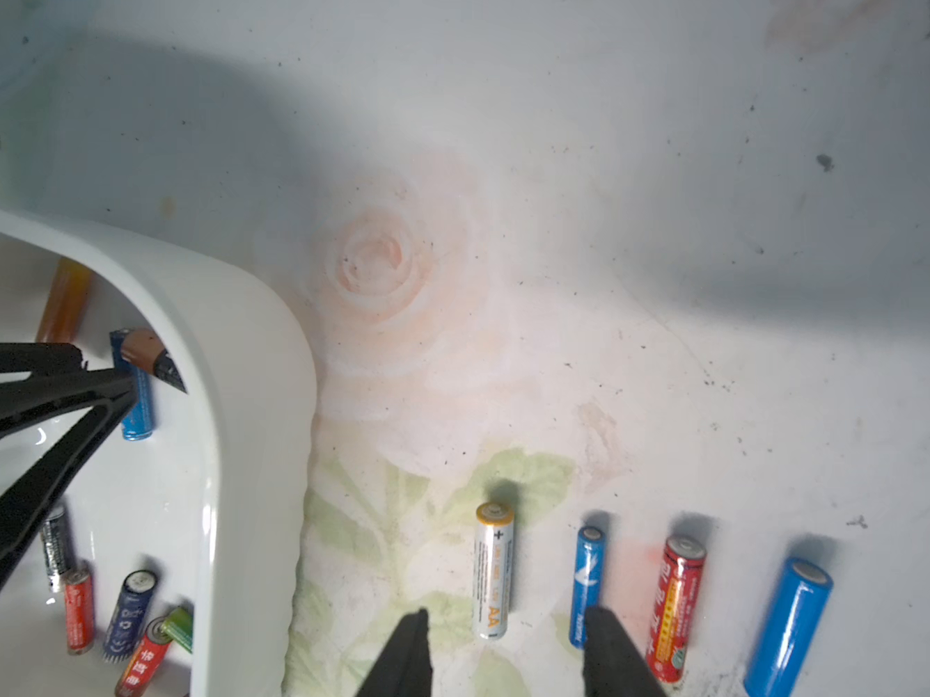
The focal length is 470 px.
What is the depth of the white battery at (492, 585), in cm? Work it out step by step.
Actual size ≈ 5.0 cm
Edges: (490, 638), (496, 503)
Apparent size = √((496 − 490)² + (638 − 503)²) = 135 px
Distance = focal length × actual size / apparent size = 470 × 5.0 / 135 = 17.4 cm
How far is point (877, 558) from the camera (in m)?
0.156
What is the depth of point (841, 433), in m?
0.150
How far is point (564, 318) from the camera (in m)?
0.161
